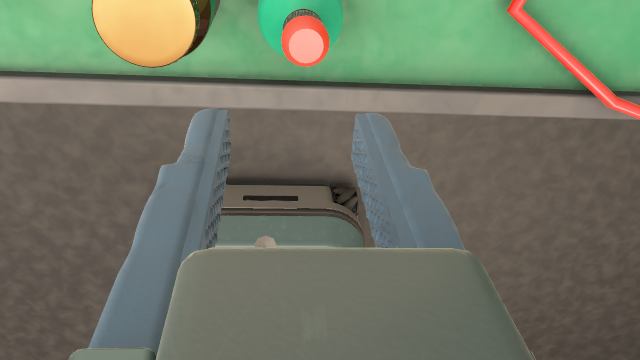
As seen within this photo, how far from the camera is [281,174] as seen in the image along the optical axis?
54.19 inches

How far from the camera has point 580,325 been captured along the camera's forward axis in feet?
5.882

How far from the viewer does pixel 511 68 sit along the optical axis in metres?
0.469

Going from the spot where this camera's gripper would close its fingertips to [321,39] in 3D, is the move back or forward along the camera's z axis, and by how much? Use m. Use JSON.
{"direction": "forward", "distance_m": 0.117}

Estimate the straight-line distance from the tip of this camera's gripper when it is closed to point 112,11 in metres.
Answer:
0.209

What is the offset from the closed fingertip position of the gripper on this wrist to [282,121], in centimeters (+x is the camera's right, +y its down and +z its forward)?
(-8.8, -13.6, 112.7)

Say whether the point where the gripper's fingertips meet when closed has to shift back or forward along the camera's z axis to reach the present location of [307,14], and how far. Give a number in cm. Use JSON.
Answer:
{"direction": "forward", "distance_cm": 12.9}

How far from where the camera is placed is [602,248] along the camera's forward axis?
1609mm

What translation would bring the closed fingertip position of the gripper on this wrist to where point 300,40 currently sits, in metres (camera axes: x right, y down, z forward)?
(-0.002, -0.064, 0.116)

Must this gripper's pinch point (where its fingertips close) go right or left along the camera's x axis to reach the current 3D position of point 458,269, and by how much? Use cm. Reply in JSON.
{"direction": "right", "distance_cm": 2.3}

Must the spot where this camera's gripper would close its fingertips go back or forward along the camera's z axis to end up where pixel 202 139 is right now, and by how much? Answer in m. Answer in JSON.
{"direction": "back", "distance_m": 0.027}

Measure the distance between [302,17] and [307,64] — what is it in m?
0.026

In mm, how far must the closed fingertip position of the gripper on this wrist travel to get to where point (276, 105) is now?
290

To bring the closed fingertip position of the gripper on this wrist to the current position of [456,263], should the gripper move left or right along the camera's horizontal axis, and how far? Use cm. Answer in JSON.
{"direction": "right", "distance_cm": 2.3}

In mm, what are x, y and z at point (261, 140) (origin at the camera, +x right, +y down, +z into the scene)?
(-154, -104, 1318)

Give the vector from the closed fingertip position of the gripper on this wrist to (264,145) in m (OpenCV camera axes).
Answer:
(-0.138, -0.076, 1.159)

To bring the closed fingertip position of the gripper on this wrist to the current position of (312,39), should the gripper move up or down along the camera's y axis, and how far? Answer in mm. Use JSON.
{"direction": "up", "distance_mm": 64}

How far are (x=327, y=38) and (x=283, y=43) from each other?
26 millimetres

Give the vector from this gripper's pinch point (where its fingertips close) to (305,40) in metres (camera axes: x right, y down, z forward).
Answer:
(0.001, -0.064, 0.116)

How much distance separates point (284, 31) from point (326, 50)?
0.026 metres
